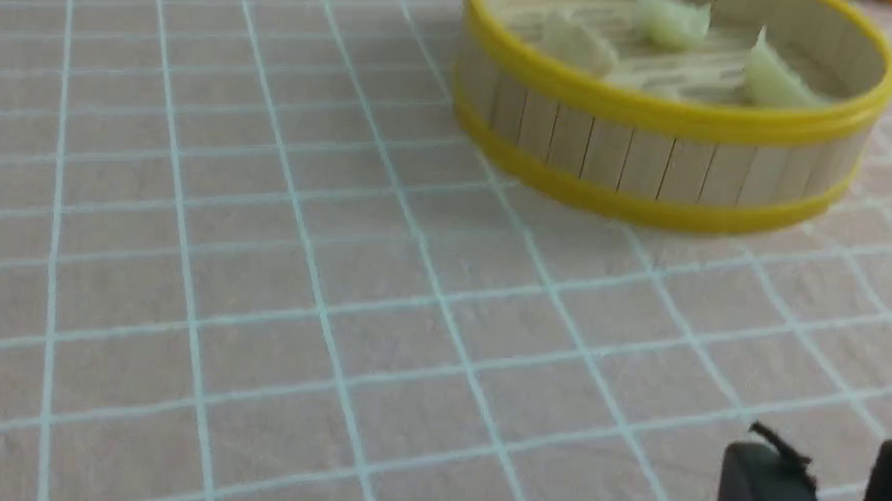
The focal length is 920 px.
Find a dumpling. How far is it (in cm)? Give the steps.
Pixel: (671, 22)
Endpoints: (635, 7), (706, 33)
Size in the image = sqrt((706 - 635)^2 + (33 - 7)^2) = 76 px
Actual size ≈ 4.2 cm
Depth = focal length * actual size / size in the image = 920 * 4.2 / 76 = 50.8 cm
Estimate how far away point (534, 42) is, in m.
0.49
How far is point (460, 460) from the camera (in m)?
0.31
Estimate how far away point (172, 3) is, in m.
0.53
